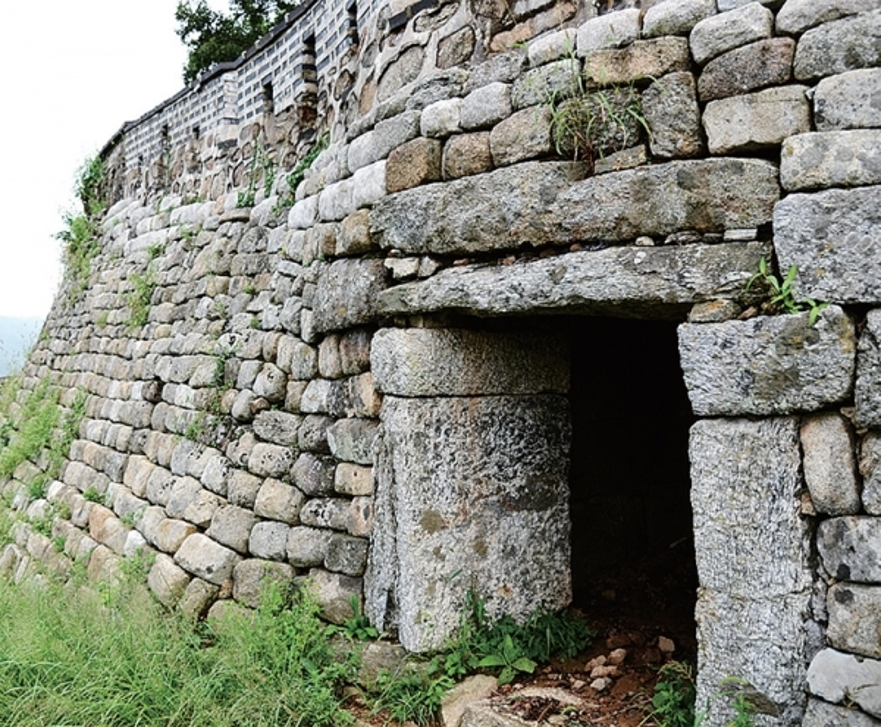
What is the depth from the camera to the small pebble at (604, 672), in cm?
331.8
